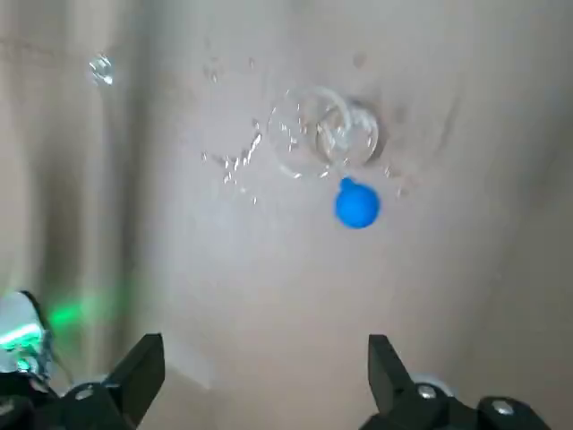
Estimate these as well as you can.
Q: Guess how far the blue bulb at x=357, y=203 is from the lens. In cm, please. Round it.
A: 25 centimeters
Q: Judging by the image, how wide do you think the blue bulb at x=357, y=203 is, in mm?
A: 33 millimeters
